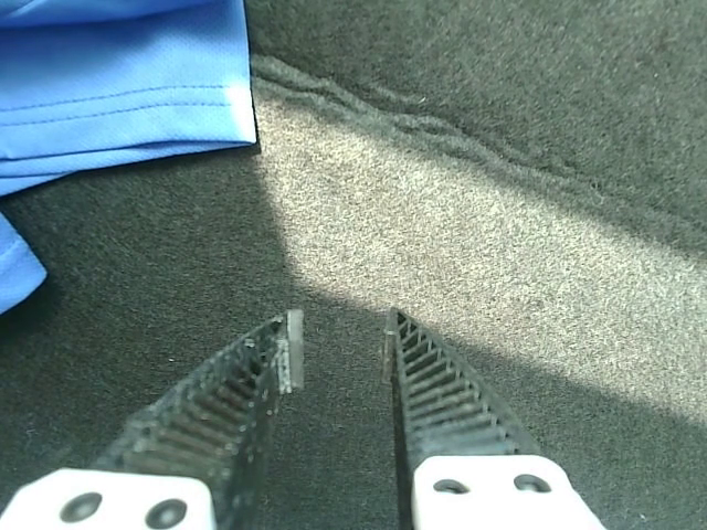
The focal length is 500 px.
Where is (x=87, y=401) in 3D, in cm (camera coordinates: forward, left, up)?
(20.8, 10.4, -5.9)

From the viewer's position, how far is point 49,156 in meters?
0.182

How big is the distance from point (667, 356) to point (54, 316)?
24.3 cm

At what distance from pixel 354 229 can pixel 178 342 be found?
0.084 m

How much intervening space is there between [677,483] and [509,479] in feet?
0.633

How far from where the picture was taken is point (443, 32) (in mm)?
170

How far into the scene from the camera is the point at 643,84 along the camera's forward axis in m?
0.175

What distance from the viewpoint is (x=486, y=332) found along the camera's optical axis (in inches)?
7.79

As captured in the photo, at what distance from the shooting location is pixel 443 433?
3.57 inches

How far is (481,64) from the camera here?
0.567ft

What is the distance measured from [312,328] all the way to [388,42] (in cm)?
10.8

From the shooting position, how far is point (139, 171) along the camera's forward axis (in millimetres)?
184

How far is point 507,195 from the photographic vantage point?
0.605 ft

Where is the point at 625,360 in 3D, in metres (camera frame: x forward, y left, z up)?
(0.201, -0.113, -0.041)

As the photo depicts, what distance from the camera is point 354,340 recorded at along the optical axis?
0.652 feet

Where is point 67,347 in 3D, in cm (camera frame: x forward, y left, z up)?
(20.2, 10.9, -3.6)

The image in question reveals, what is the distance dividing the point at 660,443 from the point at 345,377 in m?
0.135
